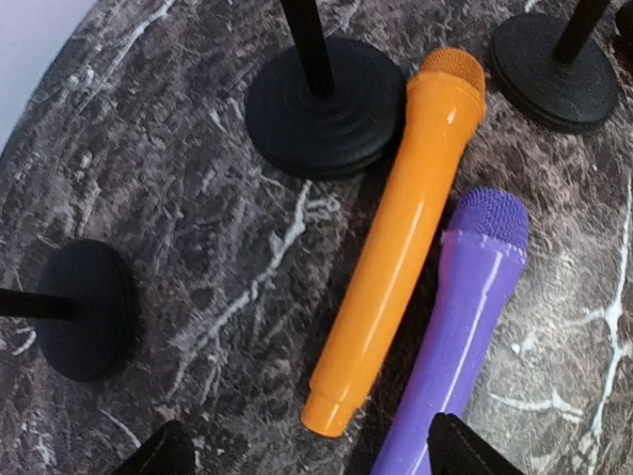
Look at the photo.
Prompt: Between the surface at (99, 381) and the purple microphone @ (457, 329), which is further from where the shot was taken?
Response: I'd go with the surface at (99, 381).

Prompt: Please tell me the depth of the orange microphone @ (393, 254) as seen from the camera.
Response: That's 18.4 centimetres.

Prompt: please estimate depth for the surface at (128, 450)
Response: About 21.0 centimetres from the camera.

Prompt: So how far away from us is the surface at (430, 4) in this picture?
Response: Around 25.3 centimetres.

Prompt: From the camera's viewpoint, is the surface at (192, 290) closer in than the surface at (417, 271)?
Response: no

